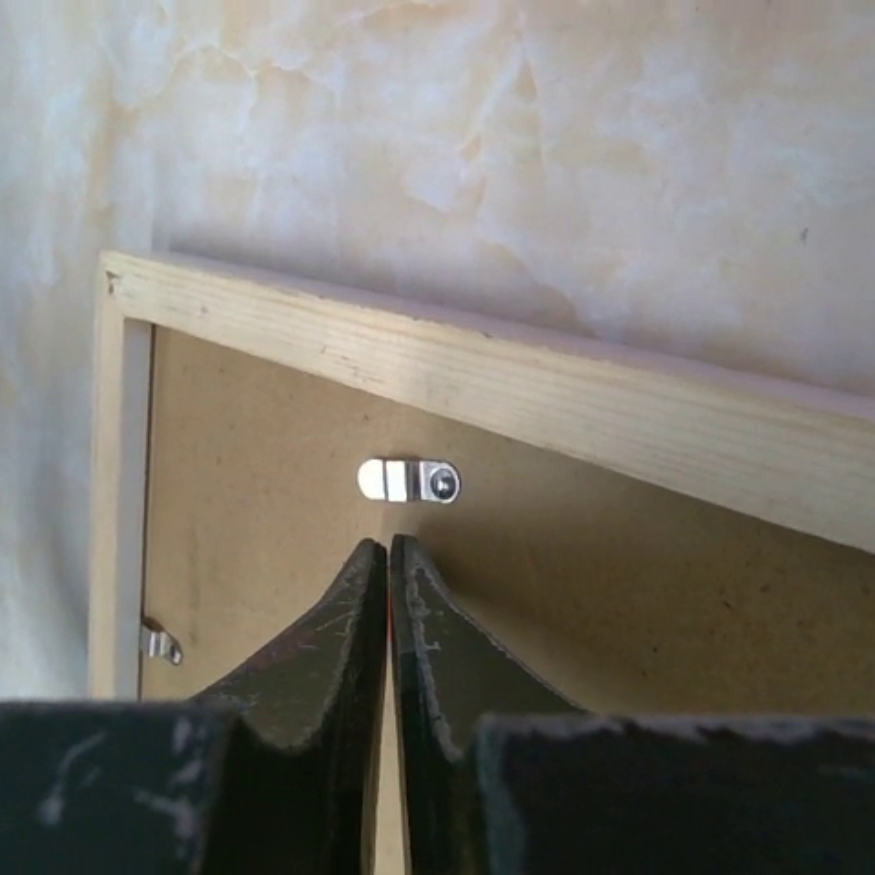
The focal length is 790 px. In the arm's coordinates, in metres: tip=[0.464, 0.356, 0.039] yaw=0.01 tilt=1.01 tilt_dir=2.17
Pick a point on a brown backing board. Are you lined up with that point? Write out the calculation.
Brown backing board: pixel (680, 609)
Where the gripper would land if lowered straight down: (440, 539)
Gap right in the image ≈ 0.053 m
Gap up in the image ≈ -0.003 m
Image right, in the arm's axes = (cos(yaw), sin(yaw)) = (cos(0.01), sin(0.01)) = (1.000, 0.010)
Image up, in the arm's axes = (-sin(yaw), cos(yaw)) = (-0.010, 1.000)
Move = gap right × image right + gap up × image up = 0.053 × (1.000, 0.010) + (-0.003) × (-0.010, 1.000) = (0.053, -0.002) m
Goal = tip + move = (0.464, 0.356) + (0.053, -0.002) = (0.517, 0.354) m
Length of the move = √(0.053² + (-0.002)²) = 0.053 m
Lined up (within 0.02 m)? 0.053 ≥ 0.02, so no
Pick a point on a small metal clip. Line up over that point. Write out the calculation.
Small metal clip: pixel (396, 482)
Where the gripper would land if lowered straight down: (440, 539)
Gap right in the image ≈ -0.003 m
Gap up in the image ≈ 0.012 m
Image right, in the arm's axes = (cos(yaw), sin(yaw)) = (cos(0.01), sin(0.01)) = (1.000, 0.010)
Image up, in the arm's axes = (-sin(yaw), cos(yaw)) = (-0.010, 1.000)
Move = gap right × image right + gap up × image up = -0.003 × (1.000, 0.010) + 0.012 × (-0.010, 1.000) = (-0.003, 0.012) m
Goal = tip + move = (0.464, 0.356) + (-0.003, 0.012) = (0.461, 0.368) m
Length of the move = √((-0.003)² + 0.012²) = 0.012 m
Lined up before the move (within 0.02 m)? 0.012 < 0.02, so yes
